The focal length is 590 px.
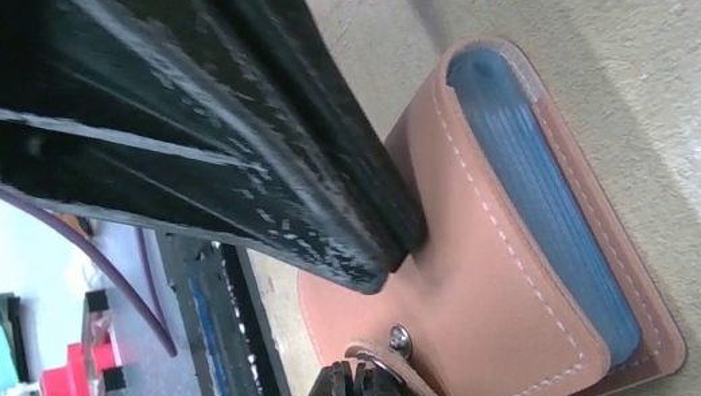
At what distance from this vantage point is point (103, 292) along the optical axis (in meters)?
0.788

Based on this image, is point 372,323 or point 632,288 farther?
point 372,323

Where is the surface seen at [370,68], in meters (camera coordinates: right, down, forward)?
(0.006, -0.039, 0.179)

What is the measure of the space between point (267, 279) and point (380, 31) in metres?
0.146

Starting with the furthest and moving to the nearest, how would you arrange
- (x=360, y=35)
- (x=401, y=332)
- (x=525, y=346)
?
(x=360, y=35) > (x=401, y=332) > (x=525, y=346)

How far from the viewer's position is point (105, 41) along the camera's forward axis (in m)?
0.099

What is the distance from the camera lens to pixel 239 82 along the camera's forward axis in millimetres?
92

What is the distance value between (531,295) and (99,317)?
811 mm

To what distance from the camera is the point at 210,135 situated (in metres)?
0.103

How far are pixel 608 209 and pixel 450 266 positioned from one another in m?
0.032

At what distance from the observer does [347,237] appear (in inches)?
4.17

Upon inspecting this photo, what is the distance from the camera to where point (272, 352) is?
1.002 feet

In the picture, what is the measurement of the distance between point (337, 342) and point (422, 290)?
3.9 cm

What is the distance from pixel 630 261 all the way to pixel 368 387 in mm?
56

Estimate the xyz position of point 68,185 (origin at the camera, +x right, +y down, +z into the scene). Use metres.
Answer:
(-0.057, -0.002, 0.120)

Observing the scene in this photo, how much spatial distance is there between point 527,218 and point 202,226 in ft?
0.210

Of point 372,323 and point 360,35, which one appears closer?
point 372,323

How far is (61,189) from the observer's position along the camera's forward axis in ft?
0.391

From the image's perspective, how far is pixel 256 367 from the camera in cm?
30.7

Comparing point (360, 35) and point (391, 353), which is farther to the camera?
point (360, 35)

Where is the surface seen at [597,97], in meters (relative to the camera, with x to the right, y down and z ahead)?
(0.047, -0.019, 0.111)

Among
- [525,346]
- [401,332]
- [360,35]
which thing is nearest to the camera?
[525,346]

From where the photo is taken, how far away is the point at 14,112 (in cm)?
10.3
